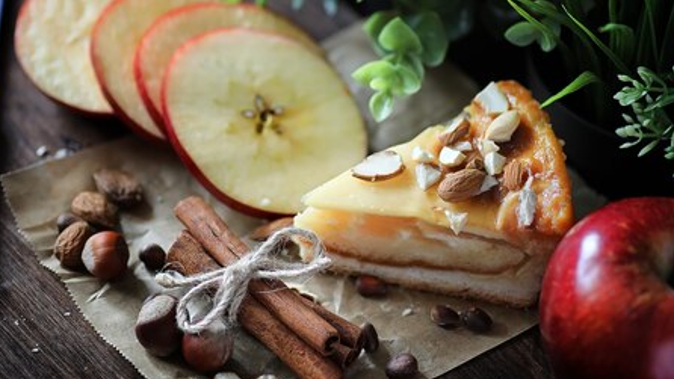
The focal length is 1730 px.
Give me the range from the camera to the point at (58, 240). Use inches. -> 24.5 in or so.
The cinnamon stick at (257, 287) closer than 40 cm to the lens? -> no
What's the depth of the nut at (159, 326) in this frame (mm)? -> 583 mm, roughly.
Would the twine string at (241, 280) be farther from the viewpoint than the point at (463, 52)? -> no
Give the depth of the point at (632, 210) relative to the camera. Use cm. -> I'd say 55.7 cm.
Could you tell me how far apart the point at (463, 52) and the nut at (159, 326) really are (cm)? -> The distance is about 19.7 cm.
